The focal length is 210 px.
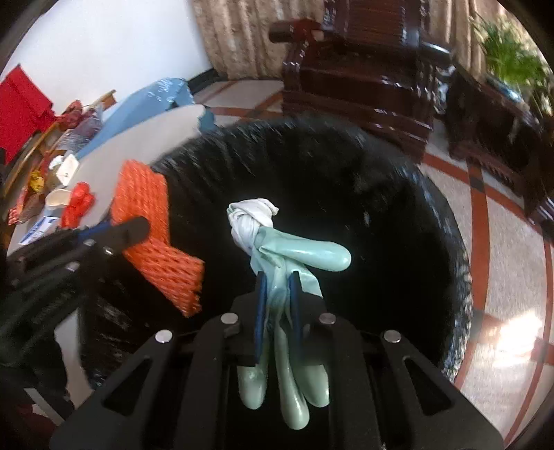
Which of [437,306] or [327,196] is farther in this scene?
[327,196]

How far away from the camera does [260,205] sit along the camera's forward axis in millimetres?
150

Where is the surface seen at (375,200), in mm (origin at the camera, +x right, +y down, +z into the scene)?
(85, -23, 170)

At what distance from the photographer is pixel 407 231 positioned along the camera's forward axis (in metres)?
0.144

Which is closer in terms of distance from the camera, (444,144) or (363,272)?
(363,272)

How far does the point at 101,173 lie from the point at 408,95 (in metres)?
1.036

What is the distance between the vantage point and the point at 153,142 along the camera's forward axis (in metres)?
0.312

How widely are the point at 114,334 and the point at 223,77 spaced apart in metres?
2.565

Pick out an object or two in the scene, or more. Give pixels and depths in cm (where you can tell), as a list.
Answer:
- paper cup (57, 199)
- blue-and-white carton (39, 228)
- pale green rubber glove (304, 256): 12.2 cm

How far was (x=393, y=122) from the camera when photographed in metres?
0.749

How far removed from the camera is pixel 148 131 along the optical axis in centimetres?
34.9

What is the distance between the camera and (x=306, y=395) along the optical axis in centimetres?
8.1

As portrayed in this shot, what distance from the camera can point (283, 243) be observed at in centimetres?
12.6

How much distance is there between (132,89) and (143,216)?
2.143m

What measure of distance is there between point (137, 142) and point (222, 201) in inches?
10.26

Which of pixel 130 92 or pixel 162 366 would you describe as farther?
pixel 130 92

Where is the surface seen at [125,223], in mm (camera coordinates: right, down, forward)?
(-98, -2, 112)

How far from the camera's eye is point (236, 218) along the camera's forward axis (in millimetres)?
145
